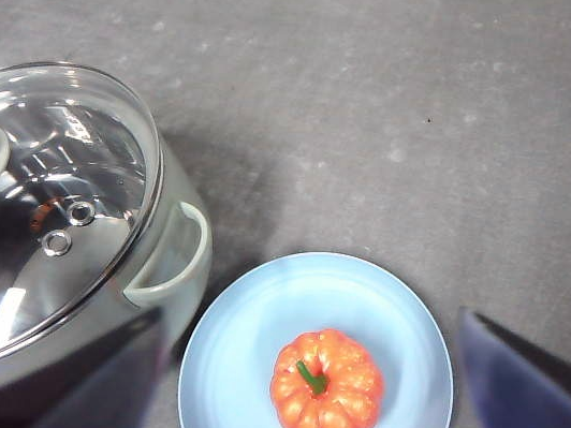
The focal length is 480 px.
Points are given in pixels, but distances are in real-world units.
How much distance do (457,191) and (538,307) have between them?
124 mm

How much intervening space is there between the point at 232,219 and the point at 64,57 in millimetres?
341

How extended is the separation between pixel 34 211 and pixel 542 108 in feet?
1.599

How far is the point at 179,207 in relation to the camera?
13.06 inches

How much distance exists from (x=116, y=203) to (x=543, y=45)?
0.475 meters

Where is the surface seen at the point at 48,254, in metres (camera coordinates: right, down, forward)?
(-0.204, 0.036, 0.432)

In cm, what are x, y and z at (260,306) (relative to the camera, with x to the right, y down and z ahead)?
(-2.1, 7.7, 40.3)

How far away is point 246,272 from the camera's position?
42.9cm

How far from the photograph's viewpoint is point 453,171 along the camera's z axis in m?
0.454

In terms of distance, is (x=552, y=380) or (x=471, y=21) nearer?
(x=552, y=380)

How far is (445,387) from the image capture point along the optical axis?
335 millimetres

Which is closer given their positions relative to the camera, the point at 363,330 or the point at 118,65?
the point at 363,330

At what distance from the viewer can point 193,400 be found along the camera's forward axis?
0.363 meters

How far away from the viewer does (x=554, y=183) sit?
43.0 centimetres

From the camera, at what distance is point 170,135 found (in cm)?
53.0

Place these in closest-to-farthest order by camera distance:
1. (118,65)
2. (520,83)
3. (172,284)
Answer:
(172,284) → (520,83) → (118,65)

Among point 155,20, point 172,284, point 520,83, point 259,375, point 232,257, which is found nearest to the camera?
point 172,284

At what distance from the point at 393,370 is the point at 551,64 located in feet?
1.223

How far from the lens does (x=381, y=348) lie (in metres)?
0.373

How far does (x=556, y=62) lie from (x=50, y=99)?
490mm

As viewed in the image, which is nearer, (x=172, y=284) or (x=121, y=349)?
(x=121, y=349)

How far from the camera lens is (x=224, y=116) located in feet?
1.753

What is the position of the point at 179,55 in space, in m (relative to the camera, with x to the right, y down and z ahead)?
(-0.127, -0.192, 0.599)
